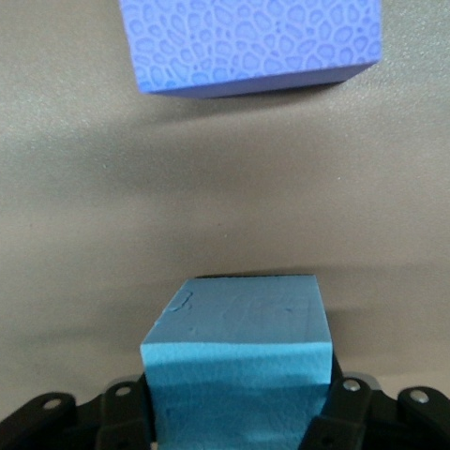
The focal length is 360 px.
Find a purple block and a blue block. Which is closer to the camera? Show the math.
Purple block: pixel (252, 42), depth ≈ 8.4 cm
Blue block: pixel (238, 361), depth ≈ 11.3 cm
Depths: 8.4 < 11.3
Closer to the camera: purple block
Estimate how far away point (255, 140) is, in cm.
15.0
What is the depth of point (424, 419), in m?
0.097
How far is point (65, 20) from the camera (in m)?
0.140
